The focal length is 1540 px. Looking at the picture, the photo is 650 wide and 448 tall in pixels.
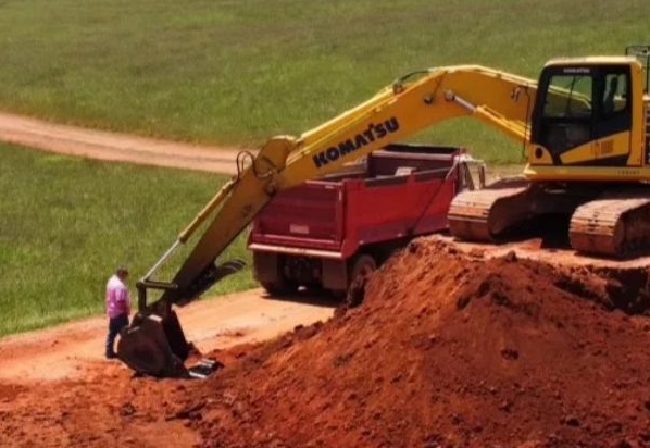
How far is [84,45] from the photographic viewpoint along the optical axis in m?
58.8

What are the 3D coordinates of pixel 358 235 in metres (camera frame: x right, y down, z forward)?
(0.45, 0.15, 20.89)

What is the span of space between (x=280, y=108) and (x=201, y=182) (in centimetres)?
1000

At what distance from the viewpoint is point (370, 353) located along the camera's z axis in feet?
50.6

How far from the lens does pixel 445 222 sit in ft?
74.0

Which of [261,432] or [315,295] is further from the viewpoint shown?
[315,295]

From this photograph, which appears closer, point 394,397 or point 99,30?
point 394,397

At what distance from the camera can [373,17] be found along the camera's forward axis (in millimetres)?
59561

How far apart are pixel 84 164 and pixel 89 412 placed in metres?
21.8

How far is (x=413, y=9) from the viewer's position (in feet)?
202

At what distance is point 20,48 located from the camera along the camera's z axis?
58.9 m

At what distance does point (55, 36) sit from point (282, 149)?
151ft

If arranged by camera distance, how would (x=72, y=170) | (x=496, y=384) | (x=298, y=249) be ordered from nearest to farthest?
(x=496, y=384)
(x=298, y=249)
(x=72, y=170)

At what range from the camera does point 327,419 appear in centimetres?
1493

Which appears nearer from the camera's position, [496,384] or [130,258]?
[496,384]

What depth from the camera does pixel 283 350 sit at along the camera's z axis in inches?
662

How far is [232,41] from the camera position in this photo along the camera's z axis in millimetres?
56358

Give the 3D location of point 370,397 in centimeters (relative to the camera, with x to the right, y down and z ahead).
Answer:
(44, 168, 1489)

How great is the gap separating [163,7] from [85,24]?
5.20 metres

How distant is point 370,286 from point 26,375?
4200 mm

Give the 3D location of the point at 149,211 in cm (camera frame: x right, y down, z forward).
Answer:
(-349, -25, 3050)

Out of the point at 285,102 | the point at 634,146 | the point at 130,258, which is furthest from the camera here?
the point at 285,102

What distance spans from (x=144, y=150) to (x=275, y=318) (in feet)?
67.3
